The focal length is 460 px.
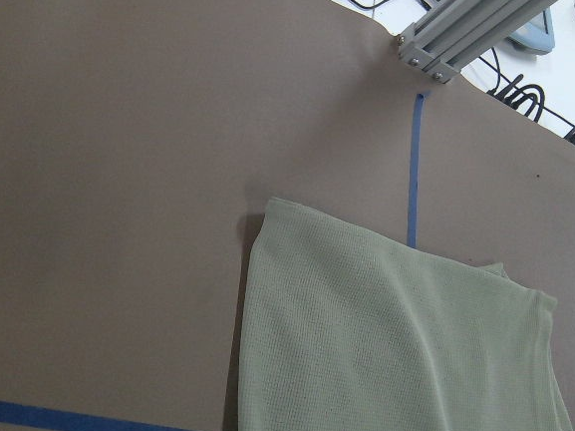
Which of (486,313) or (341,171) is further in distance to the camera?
(486,313)

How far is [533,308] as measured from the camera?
466 millimetres

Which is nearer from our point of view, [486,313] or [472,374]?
[472,374]

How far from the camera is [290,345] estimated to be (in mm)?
322

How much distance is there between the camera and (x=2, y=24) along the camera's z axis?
0.295m

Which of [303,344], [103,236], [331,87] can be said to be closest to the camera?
[103,236]

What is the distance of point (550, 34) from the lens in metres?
0.834

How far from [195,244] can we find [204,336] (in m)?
0.061

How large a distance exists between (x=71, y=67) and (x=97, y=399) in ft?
0.698

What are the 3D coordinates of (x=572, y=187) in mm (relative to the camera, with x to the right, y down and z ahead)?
(349, -35, 575)

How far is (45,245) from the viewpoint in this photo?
0.266 metres

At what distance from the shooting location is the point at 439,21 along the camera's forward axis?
0.433m

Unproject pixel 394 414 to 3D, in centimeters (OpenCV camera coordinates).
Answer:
(8.0, 14.9, 34.6)

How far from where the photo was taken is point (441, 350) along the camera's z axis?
38.9 cm

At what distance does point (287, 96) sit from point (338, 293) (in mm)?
170

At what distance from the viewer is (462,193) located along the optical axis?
46.8cm

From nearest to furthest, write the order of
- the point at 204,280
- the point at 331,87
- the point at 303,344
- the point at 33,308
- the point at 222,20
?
the point at 33,308 < the point at 204,280 < the point at 303,344 < the point at 222,20 < the point at 331,87

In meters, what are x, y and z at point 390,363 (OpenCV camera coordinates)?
(0.079, 0.115, 0.359)

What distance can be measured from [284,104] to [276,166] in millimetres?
60

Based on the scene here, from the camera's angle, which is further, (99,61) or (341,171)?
(341,171)

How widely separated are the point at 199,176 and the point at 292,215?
3.04 inches

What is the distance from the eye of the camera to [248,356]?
30.4cm

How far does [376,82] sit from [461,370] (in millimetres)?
274
